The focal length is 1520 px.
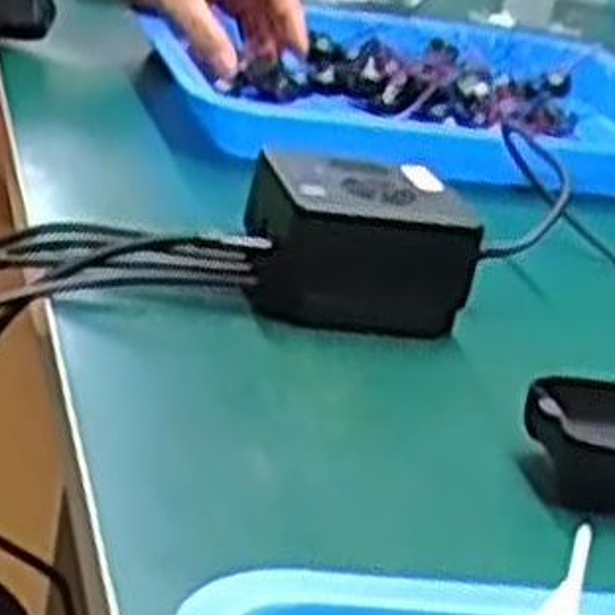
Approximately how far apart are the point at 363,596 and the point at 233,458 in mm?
132

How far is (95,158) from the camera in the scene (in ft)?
3.264

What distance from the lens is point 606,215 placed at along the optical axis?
0.838 meters

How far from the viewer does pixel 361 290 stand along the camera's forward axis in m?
0.596

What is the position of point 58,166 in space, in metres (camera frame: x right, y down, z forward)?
(-0.162, -0.091, 0.987)

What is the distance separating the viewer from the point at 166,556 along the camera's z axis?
0.429m

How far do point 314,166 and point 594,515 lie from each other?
192 mm

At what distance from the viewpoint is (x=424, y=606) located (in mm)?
371

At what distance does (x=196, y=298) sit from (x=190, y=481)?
0.138 meters

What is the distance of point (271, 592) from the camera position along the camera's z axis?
13.93 inches

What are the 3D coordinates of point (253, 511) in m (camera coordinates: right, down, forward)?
(-0.016, 0.062, 0.462)

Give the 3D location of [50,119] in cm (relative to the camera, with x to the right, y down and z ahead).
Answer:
(-16.4, -12.0, 96.9)

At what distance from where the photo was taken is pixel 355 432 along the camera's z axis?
524 mm

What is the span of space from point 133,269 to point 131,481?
140mm

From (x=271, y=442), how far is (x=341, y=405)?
5.3 cm

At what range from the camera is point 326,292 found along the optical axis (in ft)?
1.952

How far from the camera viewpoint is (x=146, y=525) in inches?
17.27

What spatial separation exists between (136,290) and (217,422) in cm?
9.5
